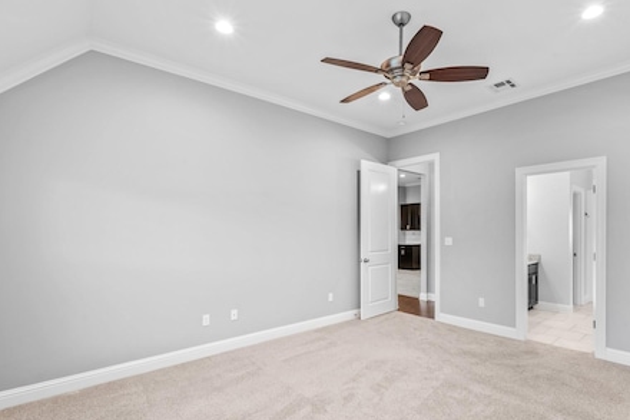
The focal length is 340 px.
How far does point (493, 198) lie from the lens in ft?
13.1

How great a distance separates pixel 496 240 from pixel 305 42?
302cm

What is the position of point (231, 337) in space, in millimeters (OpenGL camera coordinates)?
(-843, -1361, -3721)

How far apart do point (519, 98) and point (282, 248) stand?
3260mm

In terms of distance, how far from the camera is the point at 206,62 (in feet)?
11.5

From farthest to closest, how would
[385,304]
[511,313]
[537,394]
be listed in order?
[385,304] > [511,313] > [537,394]

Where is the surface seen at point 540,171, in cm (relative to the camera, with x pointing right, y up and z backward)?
(253, 43, -353)

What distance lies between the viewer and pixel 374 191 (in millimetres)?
4909

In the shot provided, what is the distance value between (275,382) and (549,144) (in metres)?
3.66

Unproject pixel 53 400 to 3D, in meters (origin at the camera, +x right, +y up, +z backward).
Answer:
(-1.91, -1.44, -2.79)

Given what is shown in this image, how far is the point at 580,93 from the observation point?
326 cm

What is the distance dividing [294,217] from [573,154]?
3.17m

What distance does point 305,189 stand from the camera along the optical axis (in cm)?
442

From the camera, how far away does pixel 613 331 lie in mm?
2880

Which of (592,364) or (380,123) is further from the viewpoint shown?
(380,123)

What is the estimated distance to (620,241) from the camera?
2884 mm

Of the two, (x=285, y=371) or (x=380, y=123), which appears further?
(x=380, y=123)

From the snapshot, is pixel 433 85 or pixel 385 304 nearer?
pixel 433 85

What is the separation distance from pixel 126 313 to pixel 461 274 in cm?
371

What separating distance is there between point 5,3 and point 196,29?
1.10m

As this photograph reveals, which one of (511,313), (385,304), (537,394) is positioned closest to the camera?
(537,394)

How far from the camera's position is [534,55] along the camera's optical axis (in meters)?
2.92

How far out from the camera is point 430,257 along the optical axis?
5996 millimetres
